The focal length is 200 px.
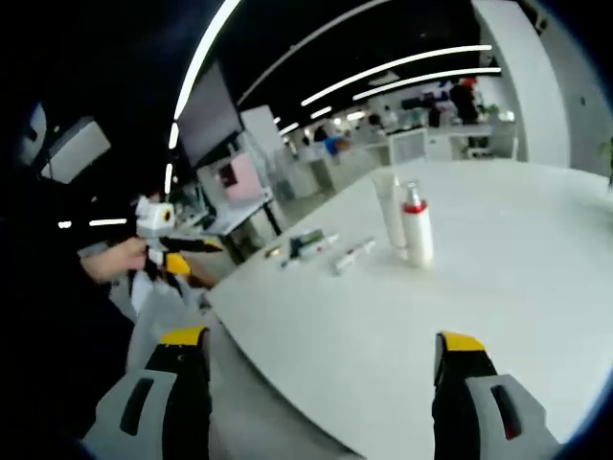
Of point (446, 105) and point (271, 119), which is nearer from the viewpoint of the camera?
point (446, 105)

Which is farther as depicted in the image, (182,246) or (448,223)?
(448,223)

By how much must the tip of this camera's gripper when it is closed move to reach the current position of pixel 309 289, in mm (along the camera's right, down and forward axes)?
(-32, 56, 313)

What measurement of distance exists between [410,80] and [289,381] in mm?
5669

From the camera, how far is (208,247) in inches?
15.66

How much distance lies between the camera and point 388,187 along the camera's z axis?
34.0cm

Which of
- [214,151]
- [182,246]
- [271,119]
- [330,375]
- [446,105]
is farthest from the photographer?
[271,119]

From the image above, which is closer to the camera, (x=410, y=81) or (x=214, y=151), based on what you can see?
(x=214, y=151)

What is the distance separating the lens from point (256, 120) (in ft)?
13.98

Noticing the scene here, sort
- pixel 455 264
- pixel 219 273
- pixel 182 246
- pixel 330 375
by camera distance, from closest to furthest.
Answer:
pixel 330 375 → pixel 455 264 → pixel 182 246 → pixel 219 273

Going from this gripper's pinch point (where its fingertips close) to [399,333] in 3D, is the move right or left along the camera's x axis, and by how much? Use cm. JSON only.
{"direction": "right", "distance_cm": 11.0}

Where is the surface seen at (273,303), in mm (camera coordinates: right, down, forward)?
(-105, 147, 443)

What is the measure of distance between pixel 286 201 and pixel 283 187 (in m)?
0.35

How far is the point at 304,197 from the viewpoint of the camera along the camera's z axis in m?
4.23

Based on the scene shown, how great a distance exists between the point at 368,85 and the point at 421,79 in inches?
57.82

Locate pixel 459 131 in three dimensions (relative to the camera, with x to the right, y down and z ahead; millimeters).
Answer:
(1701, -1310, 1780)

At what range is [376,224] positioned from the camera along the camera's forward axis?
58.2 centimetres

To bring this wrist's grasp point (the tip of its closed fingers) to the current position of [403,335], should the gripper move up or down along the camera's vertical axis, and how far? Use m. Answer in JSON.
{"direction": "down", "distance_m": 0.088}

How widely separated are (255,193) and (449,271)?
0.80m

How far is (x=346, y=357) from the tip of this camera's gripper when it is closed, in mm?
185

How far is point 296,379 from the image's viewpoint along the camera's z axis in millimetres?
256

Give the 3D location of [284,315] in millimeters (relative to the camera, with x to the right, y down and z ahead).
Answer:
(-71, 157, 394)

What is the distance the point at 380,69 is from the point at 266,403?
5.84m

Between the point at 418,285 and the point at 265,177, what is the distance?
4.64 m

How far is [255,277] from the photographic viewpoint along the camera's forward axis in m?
0.58

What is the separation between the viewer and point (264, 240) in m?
2.30

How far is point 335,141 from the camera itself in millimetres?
2990
